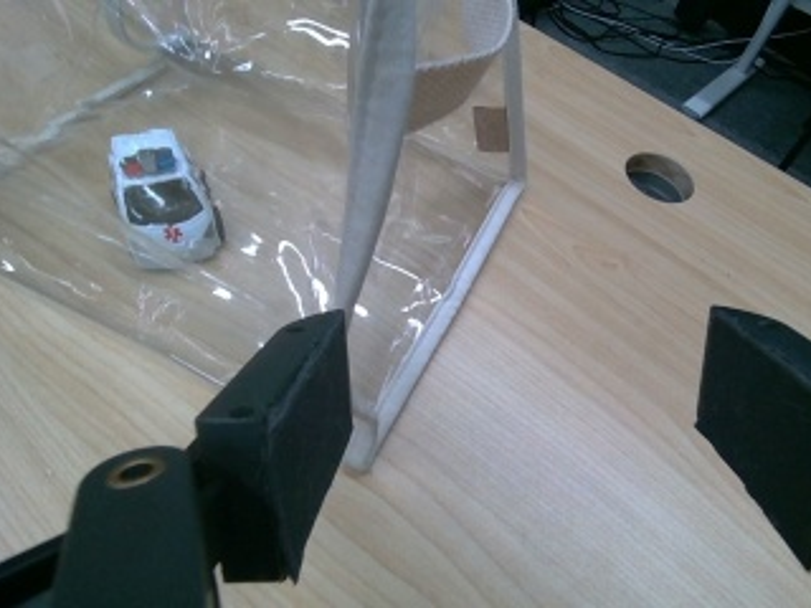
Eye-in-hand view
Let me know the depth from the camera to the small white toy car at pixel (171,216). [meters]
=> 0.252 meters
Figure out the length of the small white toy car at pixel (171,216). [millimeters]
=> 62 millimeters
